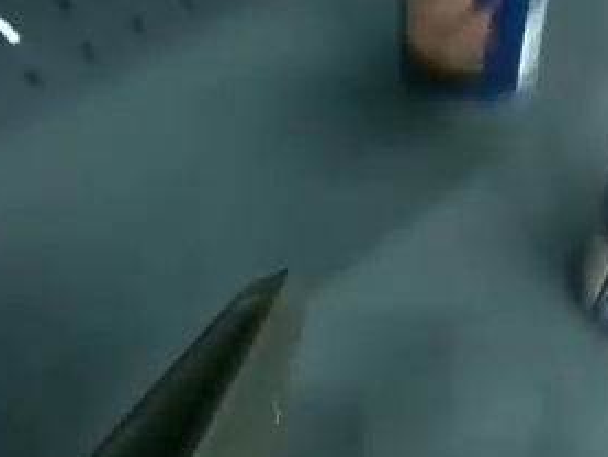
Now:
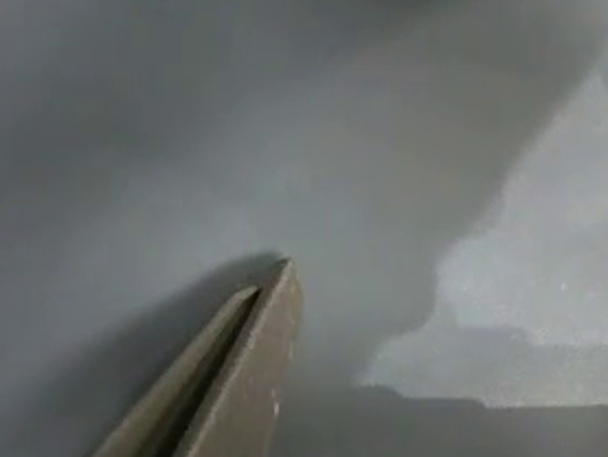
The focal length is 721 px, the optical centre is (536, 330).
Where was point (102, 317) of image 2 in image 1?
[297, 215]
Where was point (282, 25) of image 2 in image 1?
[389, 133]
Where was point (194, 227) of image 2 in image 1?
[340, 192]
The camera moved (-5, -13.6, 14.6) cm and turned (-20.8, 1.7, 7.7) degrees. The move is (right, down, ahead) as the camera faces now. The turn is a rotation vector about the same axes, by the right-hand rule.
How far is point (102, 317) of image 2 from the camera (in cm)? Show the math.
Match in image 1: (297, 215)
Lens distortion: small
Corrected for the turn = (297, 215) rotated by (20.8, -1.7, -7.7) degrees = (206, -44)
Parallax in y = -44 − 317 = -361 px
Pixels from centre = -44 − 330 = -374 px
Depth = (focal length × move down − pixels from centre × move ahead) ÷ parallax = (721 × (-13.6) − (-374) × 14.6) ÷ (-361) = (-9805.6 − (-5460.4)) ÷ (-361) = -4345.2 ÷ (-361) = 12.0 cm
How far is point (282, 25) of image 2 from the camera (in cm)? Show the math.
Match in image 1: (389, 133)
Lens distortion: small
Corrected for the turn = (389, 133) rotated by (20.8, -1.7, -7.7) degrees = (287, -168)
Parallax in y = -168 − 25 = -193 px
Pixels from centre = -168 − 330 = -498 px
Depth = (focal length × move down − pixels from centre × move ahead) ÷ parallax = (721 × (-13.6) − (-498) × 14.6) ÷ (-193) = (-9805.6 − (-7270.8)) ÷ (-193) = -2534.8 ÷ (-193) = 13.1 cm
